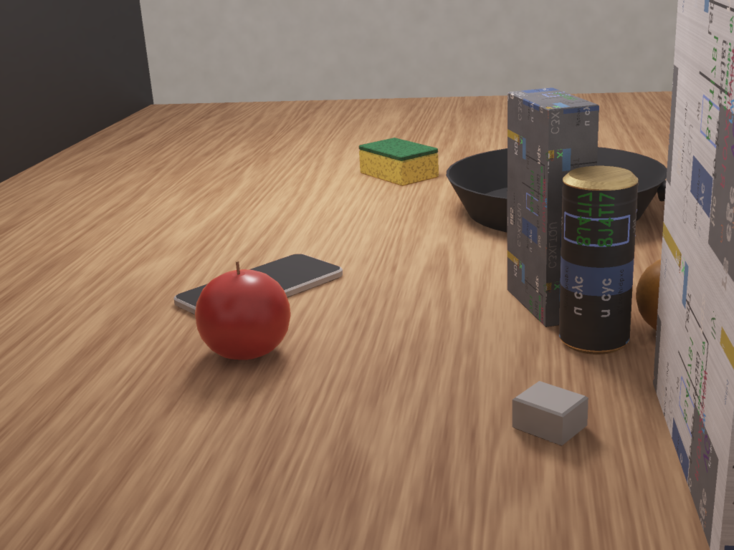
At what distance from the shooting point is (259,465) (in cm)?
57.4

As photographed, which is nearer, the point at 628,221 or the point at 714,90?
the point at 714,90

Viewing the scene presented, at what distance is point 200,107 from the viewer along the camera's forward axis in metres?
1.742

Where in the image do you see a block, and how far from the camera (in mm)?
(550, 412), 573 mm

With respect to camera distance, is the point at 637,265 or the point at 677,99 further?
the point at 637,265

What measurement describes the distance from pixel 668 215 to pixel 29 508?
43.0 centimetres

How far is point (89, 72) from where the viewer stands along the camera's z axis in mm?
1544

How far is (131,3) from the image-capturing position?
1.709m

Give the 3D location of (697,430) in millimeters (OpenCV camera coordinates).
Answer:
(181, 85, 503)

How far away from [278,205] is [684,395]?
25.79 inches

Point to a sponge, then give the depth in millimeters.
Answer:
(398, 161), 1147 millimeters

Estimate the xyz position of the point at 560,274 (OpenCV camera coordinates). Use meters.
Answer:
(0.153, 0.000, 0.727)

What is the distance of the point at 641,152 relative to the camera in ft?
4.103

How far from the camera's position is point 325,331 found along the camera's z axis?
756mm

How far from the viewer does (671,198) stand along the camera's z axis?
22.51 inches

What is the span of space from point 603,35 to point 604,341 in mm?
2640

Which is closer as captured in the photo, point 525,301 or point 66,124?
point 525,301

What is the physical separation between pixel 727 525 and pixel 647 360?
0.238 meters

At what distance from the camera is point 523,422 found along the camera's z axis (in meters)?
0.590
